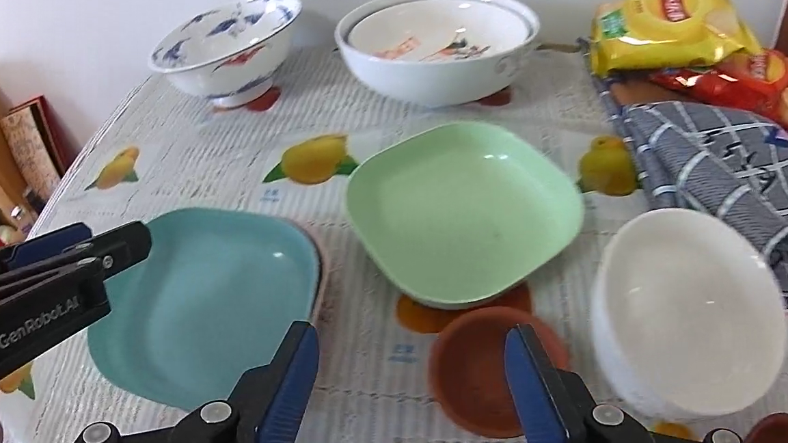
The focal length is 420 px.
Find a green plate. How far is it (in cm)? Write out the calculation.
Position in the image: (455, 211)
Opposite edges: (375, 261), (546, 158)
Span in pixels = sqrt((546 - 375)^2 + (261 - 158)^2) = 200 px
Real span: about 14.2 cm
Distance = focal length * real span / span in pixels = 420 * 14.2 / 200 = 29.8 cm
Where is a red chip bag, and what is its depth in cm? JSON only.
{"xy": [763, 85], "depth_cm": 30.2}
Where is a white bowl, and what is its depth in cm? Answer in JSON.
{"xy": [223, 57], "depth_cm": 33.5}
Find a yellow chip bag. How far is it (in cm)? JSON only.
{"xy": [690, 26], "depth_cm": 31.1}
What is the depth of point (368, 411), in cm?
21.6
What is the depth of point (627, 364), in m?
0.161
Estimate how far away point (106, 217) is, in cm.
33.2
